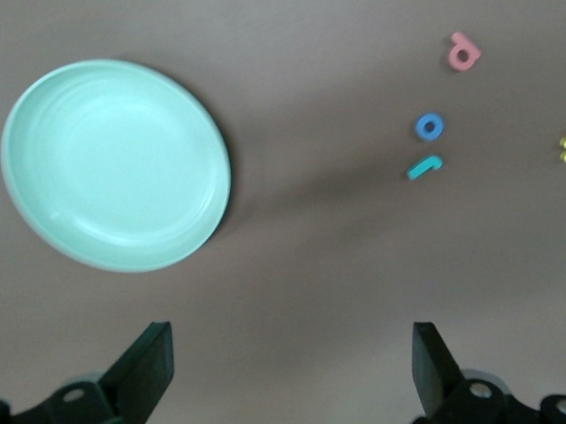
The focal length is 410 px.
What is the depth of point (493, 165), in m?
0.41
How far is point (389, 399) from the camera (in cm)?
49.1
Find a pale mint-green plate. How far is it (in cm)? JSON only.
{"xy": [117, 162], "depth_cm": 38.1}
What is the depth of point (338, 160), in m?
0.40
